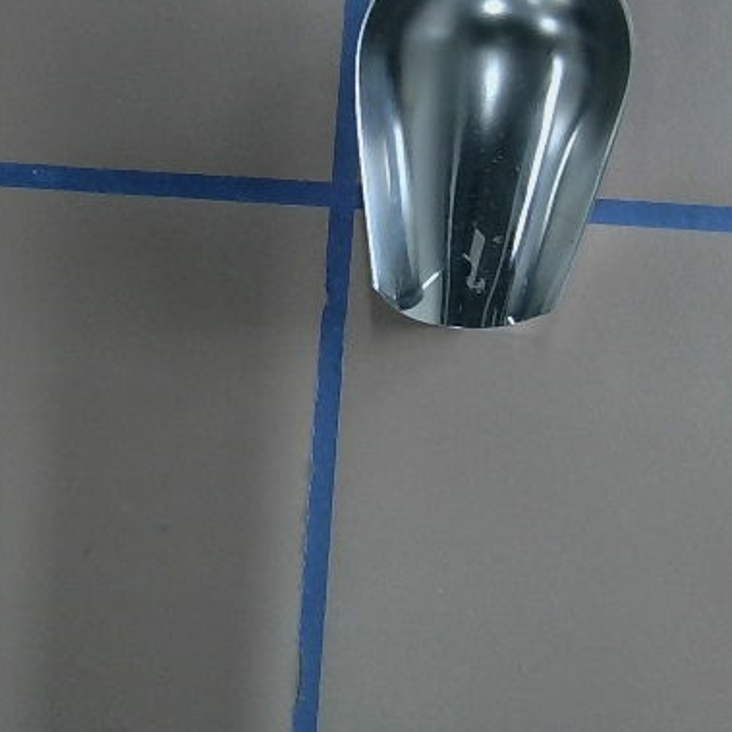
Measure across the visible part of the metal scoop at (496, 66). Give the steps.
Actual size ≈ 9.5 cm
Opposite edges: (358, 66), (628, 66)
Size in pixels = 628 - 358 = 270 px
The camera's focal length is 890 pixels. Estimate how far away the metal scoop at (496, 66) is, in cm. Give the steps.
Distance from the camera = focal length * actual size / size in pixels = 890 * 9.5 / 270 = 31.3 cm
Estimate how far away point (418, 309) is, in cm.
34.5
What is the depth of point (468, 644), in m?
0.354
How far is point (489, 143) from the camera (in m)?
0.325
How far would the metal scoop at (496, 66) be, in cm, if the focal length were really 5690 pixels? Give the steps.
Distance from the camera = focal length * actual size / size in pixels = 5690 * 9.5 / 270 = 200.2 cm
